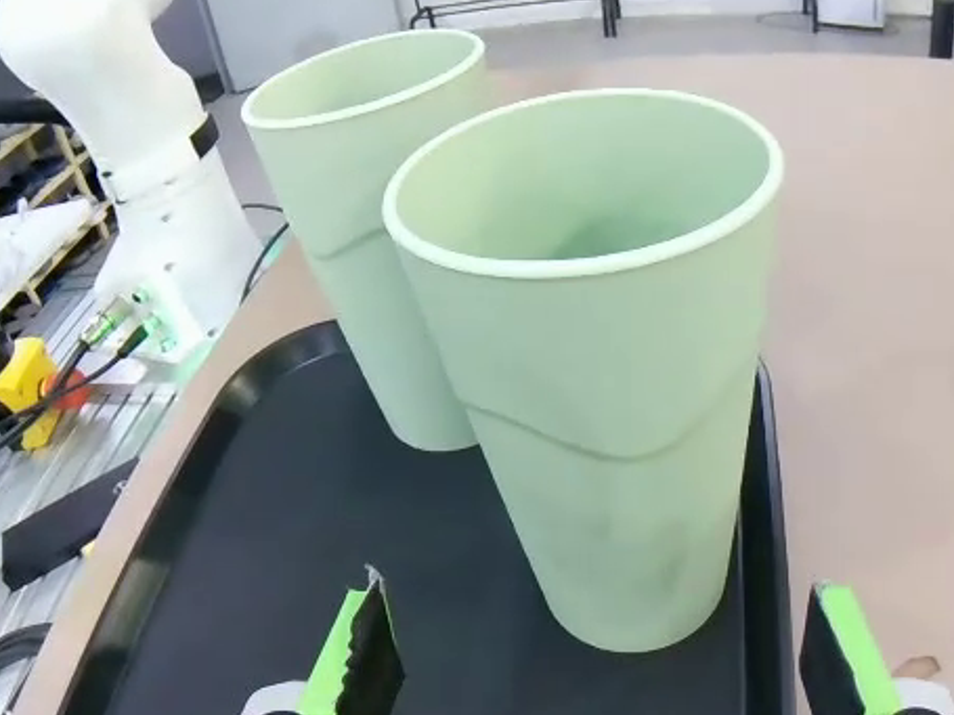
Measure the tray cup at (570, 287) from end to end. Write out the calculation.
Real span: about 14.1 cm
Edge pixels: (536, 575), (594, 90)
Span in pixels = sqrt((594 - 536)^2 + (575 - 90)^2) = 488 px
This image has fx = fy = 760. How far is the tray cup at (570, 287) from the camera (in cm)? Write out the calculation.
Depth = focal length * real span / span in pixels = 760 * 14.1 / 488 = 22.0 cm
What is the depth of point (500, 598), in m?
0.263
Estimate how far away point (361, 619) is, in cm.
12.4
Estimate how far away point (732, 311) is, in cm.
14.9
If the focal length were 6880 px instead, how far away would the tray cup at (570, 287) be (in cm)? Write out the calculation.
Depth = focal length * real span / span in pixels = 6880 * 14.1 / 488 = 198.8 cm
